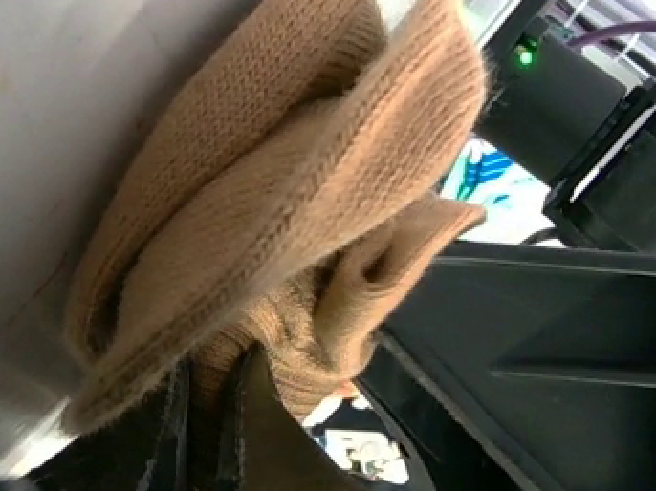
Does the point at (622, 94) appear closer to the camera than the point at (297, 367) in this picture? Nope
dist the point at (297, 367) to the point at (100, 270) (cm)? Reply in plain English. Somewhere around 6.4 cm.
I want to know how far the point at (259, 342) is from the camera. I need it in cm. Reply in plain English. It's 13.4 cm away.
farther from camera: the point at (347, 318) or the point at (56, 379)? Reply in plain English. Looks like the point at (347, 318).
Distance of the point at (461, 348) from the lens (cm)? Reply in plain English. 14.5 cm, roughly.
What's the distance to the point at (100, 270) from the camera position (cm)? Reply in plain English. Roughly 8.9 cm.
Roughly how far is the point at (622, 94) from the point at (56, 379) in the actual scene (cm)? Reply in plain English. Around 34.7 cm.
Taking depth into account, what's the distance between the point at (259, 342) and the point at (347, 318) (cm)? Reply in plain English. 1.7 cm
